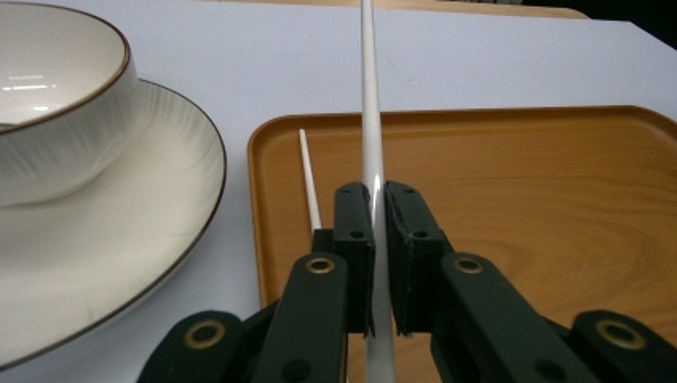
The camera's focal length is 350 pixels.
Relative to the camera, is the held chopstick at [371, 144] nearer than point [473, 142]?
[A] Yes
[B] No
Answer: A
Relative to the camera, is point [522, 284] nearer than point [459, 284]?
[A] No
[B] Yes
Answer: A
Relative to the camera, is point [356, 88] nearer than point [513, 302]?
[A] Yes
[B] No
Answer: B
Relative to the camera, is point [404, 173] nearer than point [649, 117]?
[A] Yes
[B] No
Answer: A
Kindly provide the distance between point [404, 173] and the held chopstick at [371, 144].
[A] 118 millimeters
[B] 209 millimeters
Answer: A
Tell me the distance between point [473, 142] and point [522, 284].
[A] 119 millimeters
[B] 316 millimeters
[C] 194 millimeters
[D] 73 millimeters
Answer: A
